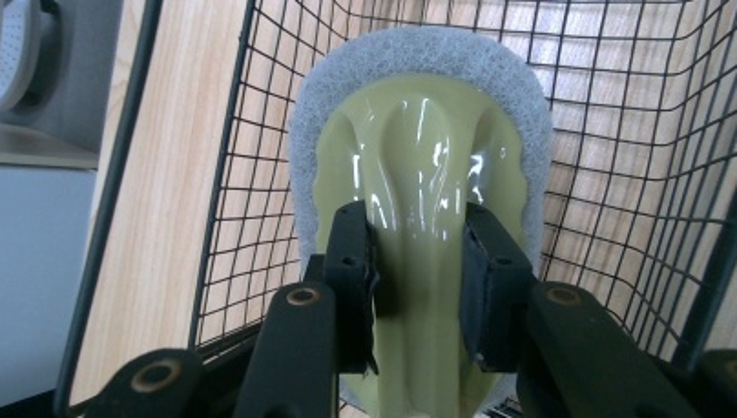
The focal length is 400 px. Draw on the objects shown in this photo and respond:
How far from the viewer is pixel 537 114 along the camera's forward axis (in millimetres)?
99

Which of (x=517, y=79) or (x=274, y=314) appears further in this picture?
(x=517, y=79)

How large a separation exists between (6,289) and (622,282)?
140.3 centimetres

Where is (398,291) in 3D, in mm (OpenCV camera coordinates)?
(7, 18, 87)

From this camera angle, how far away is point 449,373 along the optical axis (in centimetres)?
8.6

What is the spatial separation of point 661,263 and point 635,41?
0.09 m

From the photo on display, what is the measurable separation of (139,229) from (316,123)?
0.782 ft

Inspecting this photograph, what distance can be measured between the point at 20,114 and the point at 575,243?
79.13 inches

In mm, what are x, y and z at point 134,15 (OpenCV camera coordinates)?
(-171, -141, 289)

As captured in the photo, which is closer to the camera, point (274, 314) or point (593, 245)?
point (274, 314)

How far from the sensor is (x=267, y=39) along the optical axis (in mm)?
234

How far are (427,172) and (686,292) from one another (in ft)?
0.43

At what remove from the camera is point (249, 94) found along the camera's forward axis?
242mm

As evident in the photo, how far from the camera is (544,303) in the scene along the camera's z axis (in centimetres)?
6.8

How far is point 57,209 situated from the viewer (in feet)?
3.65

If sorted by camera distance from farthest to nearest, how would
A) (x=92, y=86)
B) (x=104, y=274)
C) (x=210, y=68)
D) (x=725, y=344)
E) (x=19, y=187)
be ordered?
1. (x=92, y=86)
2. (x=19, y=187)
3. (x=104, y=274)
4. (x=210, y=68)
5. (x=725, y=344)

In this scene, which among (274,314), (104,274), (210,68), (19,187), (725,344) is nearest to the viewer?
(274,314)

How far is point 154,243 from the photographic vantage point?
28.7 centimetres

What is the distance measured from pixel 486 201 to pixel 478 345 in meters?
0.04

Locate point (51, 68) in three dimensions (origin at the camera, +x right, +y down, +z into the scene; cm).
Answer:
(-114.6, -50.9, 143.2)

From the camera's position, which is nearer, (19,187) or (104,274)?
(104,274)

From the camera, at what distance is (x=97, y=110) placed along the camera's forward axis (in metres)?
1.32

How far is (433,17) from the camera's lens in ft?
0.62
